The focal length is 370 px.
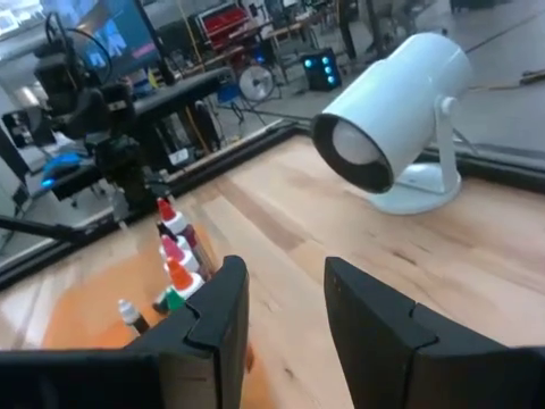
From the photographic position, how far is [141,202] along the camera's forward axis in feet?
2.365

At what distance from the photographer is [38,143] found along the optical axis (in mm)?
487

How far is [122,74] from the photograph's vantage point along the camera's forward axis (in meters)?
1.213

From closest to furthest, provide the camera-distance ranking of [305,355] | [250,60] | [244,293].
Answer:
1. [244,293]
2. [305,355]
3. [250,60]

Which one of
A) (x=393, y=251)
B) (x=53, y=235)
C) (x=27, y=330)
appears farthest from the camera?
(x=53, y=235)

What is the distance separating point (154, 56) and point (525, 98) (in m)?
2.570

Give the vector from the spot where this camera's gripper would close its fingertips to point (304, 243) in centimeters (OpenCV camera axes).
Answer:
(3.4, 2.8, 34.0)

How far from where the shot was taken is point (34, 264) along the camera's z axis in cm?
68.1

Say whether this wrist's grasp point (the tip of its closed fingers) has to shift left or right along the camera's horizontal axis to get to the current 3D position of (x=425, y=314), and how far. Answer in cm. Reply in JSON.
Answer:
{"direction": "right", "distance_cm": 2.5}

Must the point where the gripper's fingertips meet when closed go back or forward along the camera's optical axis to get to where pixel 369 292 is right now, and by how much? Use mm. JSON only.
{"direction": "back", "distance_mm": 27}

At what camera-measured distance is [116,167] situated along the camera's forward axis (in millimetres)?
676

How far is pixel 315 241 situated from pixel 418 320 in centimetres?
37.9

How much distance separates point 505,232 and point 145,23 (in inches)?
43.10

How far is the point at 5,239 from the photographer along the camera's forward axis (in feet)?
11.162

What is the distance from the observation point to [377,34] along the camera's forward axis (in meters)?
4.570

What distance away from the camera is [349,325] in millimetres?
86

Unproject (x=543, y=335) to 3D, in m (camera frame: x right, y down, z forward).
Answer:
(0.181, 0.088, 0.256)

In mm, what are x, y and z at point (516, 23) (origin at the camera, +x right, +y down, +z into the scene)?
(2533, -1888, 3982)

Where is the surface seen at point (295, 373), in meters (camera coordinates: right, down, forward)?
(0.018, 0.136, 0.297)

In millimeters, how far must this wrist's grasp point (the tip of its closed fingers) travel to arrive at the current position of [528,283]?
271

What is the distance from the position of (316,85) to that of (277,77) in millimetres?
766

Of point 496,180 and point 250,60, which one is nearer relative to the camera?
point 496,180

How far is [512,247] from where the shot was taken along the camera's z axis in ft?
1.086

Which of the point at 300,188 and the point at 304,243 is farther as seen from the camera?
the point at 300,188

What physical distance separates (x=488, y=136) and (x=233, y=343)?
2.680 meters

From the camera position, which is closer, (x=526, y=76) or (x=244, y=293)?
(x=244, y=293)

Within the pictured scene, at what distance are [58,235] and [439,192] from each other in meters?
0.656
